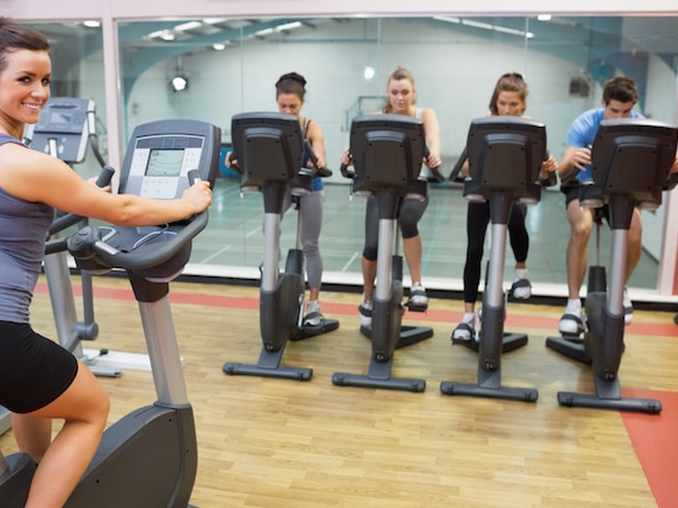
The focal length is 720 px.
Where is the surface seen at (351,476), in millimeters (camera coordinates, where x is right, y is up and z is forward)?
(51, -896, 2901)

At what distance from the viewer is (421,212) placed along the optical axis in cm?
437

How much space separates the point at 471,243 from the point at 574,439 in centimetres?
136

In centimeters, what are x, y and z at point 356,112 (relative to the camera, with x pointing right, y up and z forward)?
(14, 113, 578)

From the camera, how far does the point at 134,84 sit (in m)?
6.02

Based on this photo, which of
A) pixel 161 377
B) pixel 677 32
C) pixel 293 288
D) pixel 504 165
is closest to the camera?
pixel 161 377

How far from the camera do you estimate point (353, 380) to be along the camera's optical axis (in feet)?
12.6

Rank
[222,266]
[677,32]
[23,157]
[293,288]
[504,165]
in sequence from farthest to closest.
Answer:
1. [222,266]
2. [677,32]
3. [293,288]
4. [504,165]
5. [23,157]

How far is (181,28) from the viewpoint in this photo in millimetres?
5846

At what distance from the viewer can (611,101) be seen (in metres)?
3.86

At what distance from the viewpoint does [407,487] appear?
2.83 meters

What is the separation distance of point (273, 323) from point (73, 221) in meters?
1.76

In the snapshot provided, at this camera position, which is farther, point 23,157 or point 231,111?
point 231,111

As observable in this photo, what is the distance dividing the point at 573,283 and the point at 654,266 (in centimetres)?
198

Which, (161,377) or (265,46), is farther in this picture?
(265,46)

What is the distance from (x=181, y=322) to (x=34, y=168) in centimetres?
337

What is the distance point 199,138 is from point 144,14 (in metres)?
3.72

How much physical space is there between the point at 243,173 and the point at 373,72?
87.8 inches

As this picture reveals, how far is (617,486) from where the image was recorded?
286cm

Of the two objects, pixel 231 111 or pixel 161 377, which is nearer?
pixel 161 377

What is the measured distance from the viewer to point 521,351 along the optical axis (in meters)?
4.44

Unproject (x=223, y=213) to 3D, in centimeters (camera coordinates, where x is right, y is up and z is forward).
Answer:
(-112, 39, 703)

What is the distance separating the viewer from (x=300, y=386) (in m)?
3.84
